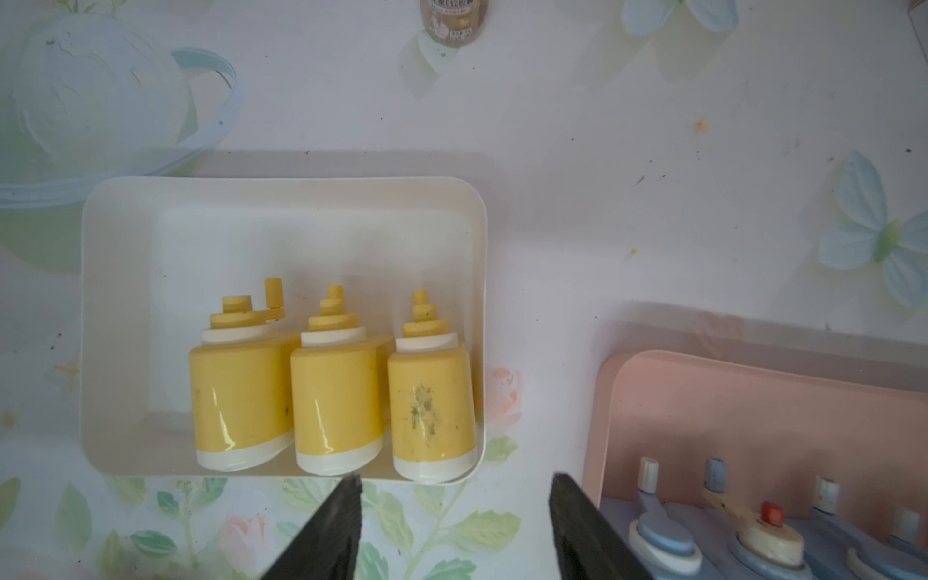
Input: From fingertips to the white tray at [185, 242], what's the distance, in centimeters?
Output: Approximately 28.2 cm
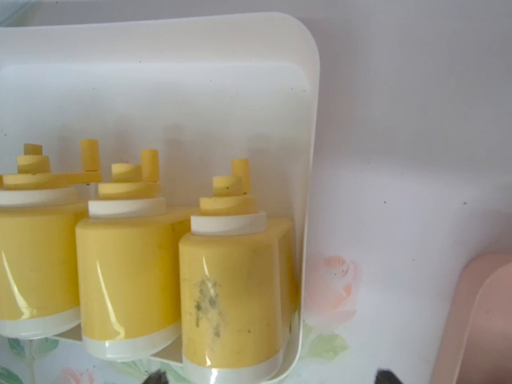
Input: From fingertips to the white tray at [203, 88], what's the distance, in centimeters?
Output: Approximately 17.6 cm
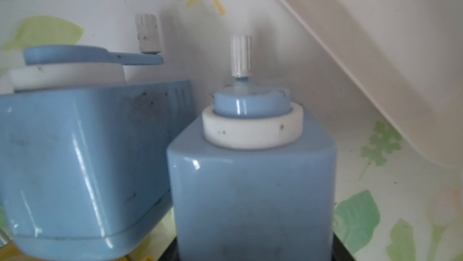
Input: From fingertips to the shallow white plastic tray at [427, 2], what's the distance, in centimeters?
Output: Approximately 13.9 cm
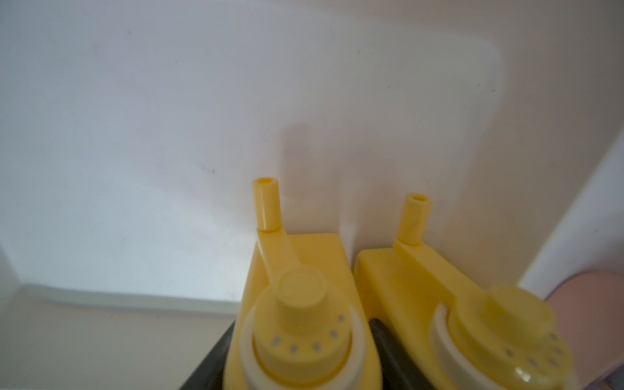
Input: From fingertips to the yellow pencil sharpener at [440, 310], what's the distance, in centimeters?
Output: Approximately 5.2 cm
